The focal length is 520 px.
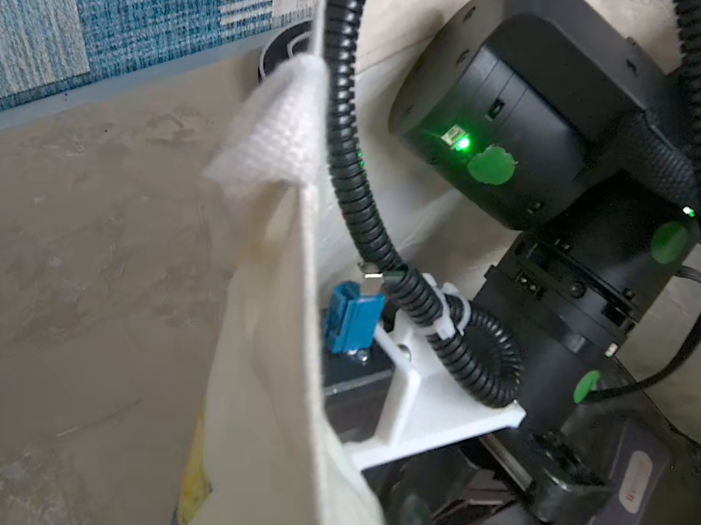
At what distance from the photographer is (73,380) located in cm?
33.3

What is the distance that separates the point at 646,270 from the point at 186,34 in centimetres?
49.8

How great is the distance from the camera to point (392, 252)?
0.434ft

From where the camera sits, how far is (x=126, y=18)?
47.4 cm

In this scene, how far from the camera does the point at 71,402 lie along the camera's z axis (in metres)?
0.33

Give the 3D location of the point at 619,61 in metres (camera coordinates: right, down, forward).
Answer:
(0.076, -0.054, 0.137)

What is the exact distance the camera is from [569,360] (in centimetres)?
17.7

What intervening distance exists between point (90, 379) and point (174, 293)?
0.234ft

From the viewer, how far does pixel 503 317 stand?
0.609 feet

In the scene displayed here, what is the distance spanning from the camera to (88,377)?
1.099ft

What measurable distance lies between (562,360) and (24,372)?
308mm

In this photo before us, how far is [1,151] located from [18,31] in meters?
0.09

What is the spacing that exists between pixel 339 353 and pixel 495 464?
0.08 metres

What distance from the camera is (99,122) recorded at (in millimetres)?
443

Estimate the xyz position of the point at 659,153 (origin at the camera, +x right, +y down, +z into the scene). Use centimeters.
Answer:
(8.7, -2.9, 13.7)

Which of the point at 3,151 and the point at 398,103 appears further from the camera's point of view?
the point at 3,151

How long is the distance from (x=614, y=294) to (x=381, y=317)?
0.275 ft

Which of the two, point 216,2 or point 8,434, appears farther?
point 216,2

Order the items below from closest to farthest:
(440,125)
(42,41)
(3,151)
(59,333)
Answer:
(440,125)
(59,333)
(3,151)
(42,41)

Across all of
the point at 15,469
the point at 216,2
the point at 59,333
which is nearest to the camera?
the point at 15,469

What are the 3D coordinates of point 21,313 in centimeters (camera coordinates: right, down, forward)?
(-20.5, 2.8, 34.7)

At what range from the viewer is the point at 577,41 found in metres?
0.13

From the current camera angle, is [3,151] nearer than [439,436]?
No
